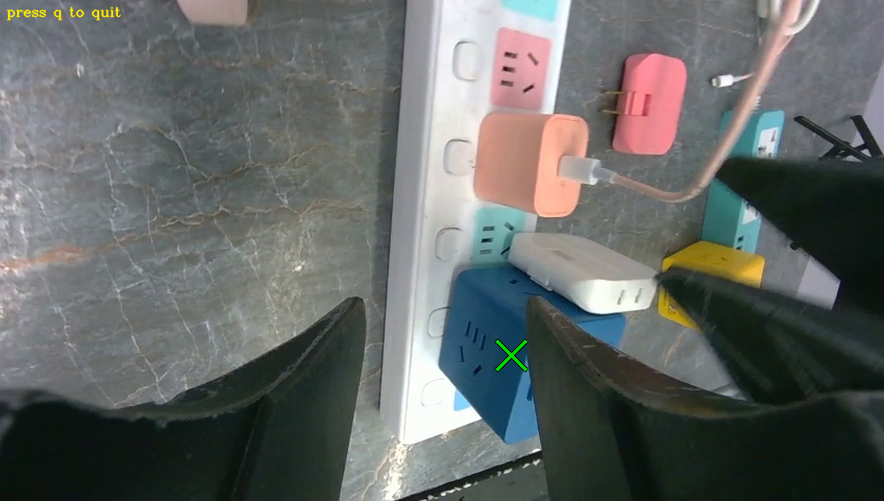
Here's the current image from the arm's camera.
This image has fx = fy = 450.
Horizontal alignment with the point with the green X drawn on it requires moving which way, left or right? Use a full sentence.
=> To reach the point with the green X drawn on it, the hand has to go right.
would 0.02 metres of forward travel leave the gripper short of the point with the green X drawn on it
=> no
